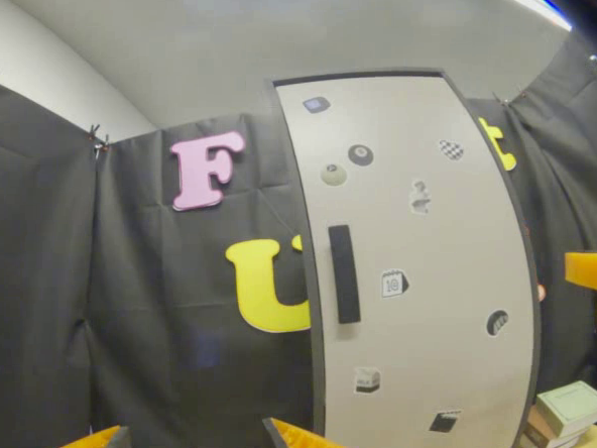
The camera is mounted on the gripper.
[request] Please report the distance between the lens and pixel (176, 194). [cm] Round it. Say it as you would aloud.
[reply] one hundred fifteen centimetres
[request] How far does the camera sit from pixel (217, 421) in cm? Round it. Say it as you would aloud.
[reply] eighty-three centimetres
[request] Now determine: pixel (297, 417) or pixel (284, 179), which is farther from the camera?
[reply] pixel (284, 179)
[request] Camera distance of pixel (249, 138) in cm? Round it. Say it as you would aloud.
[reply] one hundred twenty-five centimetres
